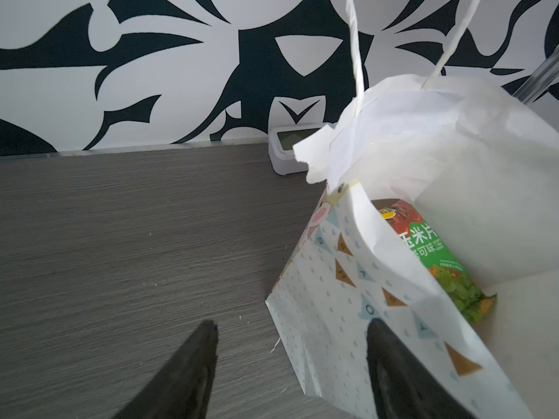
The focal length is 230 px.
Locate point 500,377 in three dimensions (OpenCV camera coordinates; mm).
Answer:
(74, 52, 77)

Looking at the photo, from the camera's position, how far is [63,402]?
0.262 m

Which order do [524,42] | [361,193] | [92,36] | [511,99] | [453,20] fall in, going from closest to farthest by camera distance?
[361,193], [511,99], [92,36], [453,20], [524,42]

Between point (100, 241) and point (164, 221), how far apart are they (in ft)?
0.276

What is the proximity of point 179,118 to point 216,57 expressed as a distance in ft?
0.418

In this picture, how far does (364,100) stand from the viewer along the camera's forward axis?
14.4 centimetres

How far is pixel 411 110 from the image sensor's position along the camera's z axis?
0.174 m

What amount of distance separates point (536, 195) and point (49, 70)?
22.39 inches

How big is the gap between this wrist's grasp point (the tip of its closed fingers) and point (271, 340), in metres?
0.239

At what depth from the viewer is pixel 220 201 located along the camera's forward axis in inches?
15.68

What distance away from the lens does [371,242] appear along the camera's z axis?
0.102 m

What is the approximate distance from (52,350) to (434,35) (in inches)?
28.03

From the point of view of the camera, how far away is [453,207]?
241 millimetres

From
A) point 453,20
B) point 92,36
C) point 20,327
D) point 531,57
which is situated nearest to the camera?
point 20,327

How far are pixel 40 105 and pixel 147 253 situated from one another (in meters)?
0.271

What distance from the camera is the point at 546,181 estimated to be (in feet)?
0.538

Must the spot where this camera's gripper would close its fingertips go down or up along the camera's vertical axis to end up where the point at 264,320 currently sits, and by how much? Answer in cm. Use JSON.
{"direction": "down", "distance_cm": 9.0}

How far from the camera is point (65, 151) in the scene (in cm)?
43.6

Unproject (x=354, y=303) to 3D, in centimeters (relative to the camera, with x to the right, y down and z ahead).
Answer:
(4.3, 5.0, 13.4)

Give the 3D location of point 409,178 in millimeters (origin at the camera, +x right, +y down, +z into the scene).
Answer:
(147, -32, 256)

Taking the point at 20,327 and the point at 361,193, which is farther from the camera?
the point at 20,327

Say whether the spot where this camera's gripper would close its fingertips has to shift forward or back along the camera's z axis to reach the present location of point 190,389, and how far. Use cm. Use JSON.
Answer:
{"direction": "back", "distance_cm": 1.8}

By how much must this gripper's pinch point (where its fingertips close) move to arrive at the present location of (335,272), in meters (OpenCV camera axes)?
(0.031, -0.012, 0.044)

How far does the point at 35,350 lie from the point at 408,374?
1.274 feet

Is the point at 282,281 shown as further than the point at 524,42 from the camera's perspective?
No

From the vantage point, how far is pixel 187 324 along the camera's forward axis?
307 mm

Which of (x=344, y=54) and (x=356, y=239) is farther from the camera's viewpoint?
(x=344, y=54)
